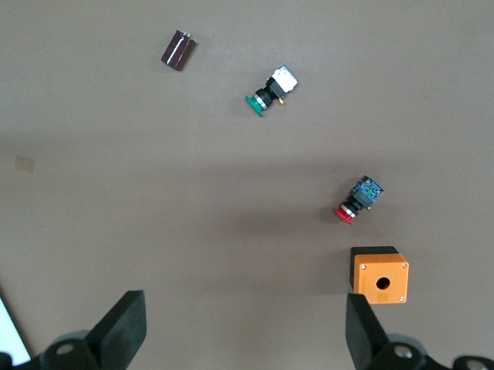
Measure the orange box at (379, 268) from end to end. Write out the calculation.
Actual size ~ 8.9 cm
Edges: (379, 247), (379, 303)
Size in the image = 303 - 247 = 56 px
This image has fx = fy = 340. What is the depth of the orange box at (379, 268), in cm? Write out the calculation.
Depth = focal length * actual size / size in the image = 340 * 8.9 / 56 = 54.0 cm
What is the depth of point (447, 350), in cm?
63.1
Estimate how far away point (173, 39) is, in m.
0.50
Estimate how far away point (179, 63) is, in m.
0.51
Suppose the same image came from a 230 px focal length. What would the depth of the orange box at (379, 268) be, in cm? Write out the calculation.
Depth = focal length * actual size / size in the image = 230 * 8.9 / 56 = 36.6 cm
